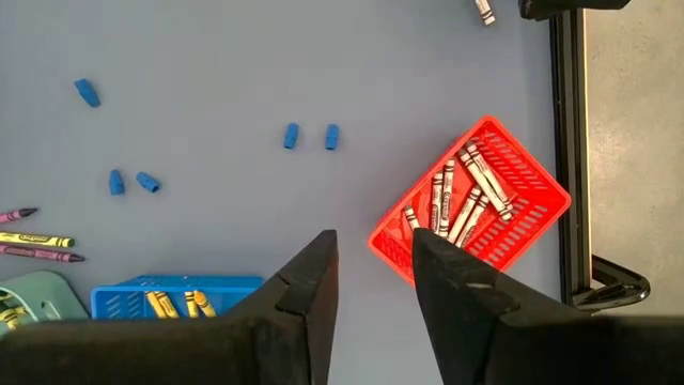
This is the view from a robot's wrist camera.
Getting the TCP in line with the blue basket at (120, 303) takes 8.6 in left and 6.2 in down.
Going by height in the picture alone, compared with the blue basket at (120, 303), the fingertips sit higher.
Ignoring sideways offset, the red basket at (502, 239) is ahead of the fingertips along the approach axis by 7.9 in.
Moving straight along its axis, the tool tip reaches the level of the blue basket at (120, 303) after 6.7 in.
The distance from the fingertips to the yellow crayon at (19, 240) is 15.6 in.
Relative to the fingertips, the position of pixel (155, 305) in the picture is lower.
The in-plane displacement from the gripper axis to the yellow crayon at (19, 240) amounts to 12.8 in left and 4.3 in down.
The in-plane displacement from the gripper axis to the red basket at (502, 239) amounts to 5.7 in right and 4.2 in down.
